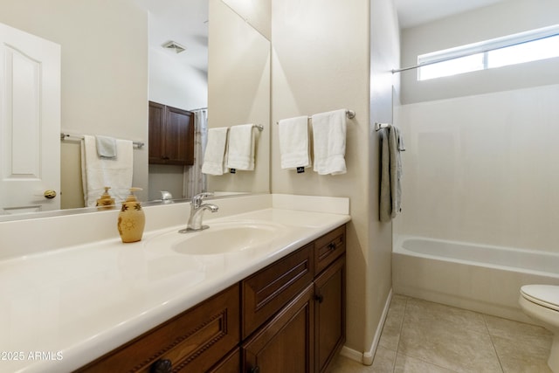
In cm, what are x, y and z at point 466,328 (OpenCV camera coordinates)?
(128, 97, 168)

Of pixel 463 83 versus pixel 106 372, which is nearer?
pixel 106 372

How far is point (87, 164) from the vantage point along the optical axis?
0.87 meters

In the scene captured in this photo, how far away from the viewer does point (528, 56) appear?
2.24m

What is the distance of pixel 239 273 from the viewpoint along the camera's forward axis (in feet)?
1.98

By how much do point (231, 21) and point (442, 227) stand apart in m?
2.67

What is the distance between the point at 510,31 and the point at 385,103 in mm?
1660

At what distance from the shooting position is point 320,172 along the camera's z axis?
1.43 m

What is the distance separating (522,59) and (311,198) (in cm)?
249

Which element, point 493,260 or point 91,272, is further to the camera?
point 493,260

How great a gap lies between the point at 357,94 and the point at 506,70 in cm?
200

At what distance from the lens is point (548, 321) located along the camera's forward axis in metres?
1.28

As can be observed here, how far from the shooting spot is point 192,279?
54 centimetres

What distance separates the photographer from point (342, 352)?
145 centimetres

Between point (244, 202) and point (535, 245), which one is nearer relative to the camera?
point (244, 202)

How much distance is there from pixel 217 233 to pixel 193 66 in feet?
2.79

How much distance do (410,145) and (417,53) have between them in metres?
0.99

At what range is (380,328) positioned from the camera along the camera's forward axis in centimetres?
163

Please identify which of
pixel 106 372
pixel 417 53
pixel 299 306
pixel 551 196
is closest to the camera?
pixel 106 372

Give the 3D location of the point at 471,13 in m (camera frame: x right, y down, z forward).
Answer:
(1.90, -1.71, 2.44)

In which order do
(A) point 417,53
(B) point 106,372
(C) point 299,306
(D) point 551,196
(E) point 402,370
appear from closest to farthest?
(B) point 106,372 < (C) point 299,306 < (E) point 402,370 < (D) point 551,196 < (A) point 417,53

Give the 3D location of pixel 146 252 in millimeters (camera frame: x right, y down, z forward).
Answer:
(-407, 203, 754)

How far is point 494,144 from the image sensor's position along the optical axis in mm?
2350
